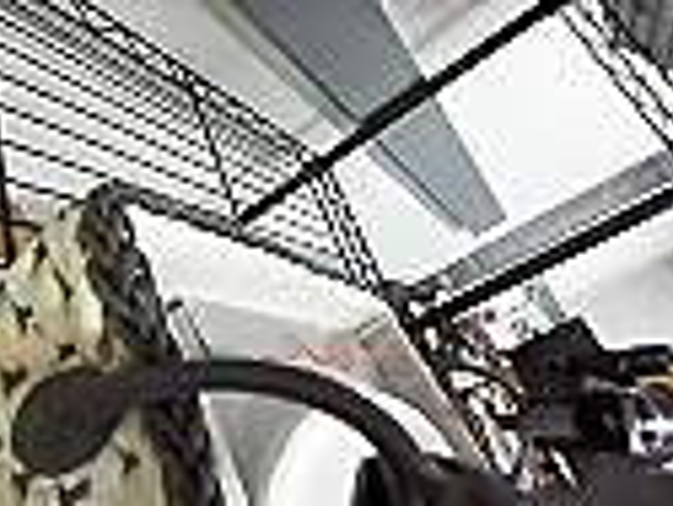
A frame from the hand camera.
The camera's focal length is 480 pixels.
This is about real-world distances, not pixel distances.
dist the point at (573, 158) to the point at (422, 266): 0.58m
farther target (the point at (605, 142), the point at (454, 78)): the point at (605, 142)
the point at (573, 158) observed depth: 1.36m
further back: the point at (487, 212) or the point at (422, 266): the point at (422, 266)
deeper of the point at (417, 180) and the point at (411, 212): the point at (411, 212)
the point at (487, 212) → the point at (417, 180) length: 0.38m
